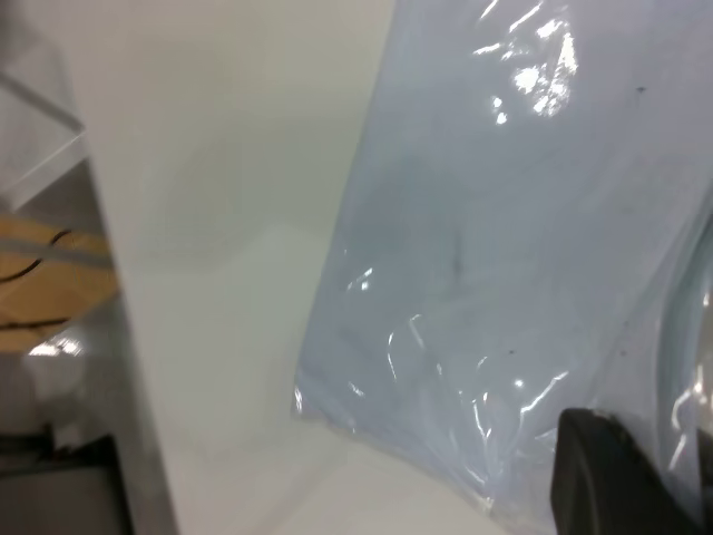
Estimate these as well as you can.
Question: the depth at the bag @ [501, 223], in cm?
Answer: 24.7 cm

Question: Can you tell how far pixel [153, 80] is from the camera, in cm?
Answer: 35.5 cm

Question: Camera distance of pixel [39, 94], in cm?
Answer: 105.2 cm

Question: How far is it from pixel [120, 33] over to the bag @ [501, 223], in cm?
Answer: 24.6 cm

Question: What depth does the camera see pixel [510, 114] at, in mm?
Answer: 252 mm

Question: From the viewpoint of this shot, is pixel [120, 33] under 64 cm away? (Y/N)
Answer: Y

